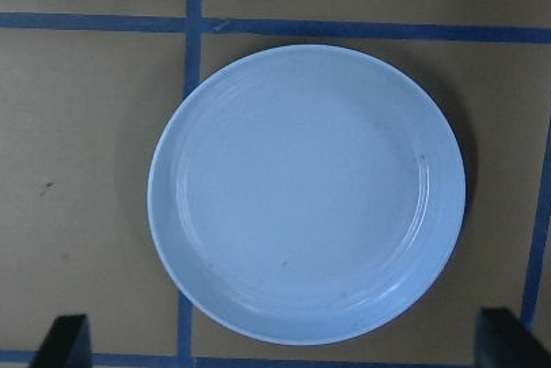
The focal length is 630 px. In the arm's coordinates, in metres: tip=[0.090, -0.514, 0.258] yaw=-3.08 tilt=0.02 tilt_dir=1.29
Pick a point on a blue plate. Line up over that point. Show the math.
Blue plate: at (306, 182)
Going straight down, the gripper lands at: (254, 134)
Offset right in the image ≈ 0.034 m
Offset up in the image ≈ -0.034 m
Image right, in the arm's axes = (cos(yaw), sin(yaw)) = (cos(-3.08), sin(-3.08)) = (-0.998, -0.062)
Image up, in the arm's axes = (-sin(yaw), cos(yaw)) = (0.062, -0.998)
Move = offset right × image right + offset up × image up = 0.034 × (-0.998, -0.062) + (-0.034) × (0.062, -0.998) = (-0.036, 0.032) m
New position = tip + move = (0.090, -0.514) + (-0.036, 0.032) = (0.054, -0.482) m
Length of the move = √((-0.036)² + 0.032²) = 0.048 m
Already lined up (within 0.02 m)? 0.048 ≥ 0.02, so no
